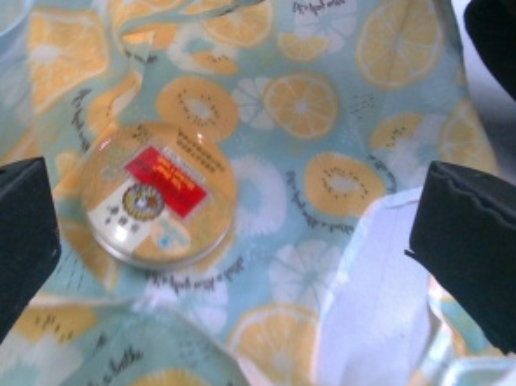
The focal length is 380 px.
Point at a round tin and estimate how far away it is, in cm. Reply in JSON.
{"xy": [160, 187], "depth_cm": 17.0}
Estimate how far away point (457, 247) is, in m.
0.078
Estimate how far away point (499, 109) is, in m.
0.289
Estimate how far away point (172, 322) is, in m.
0.152
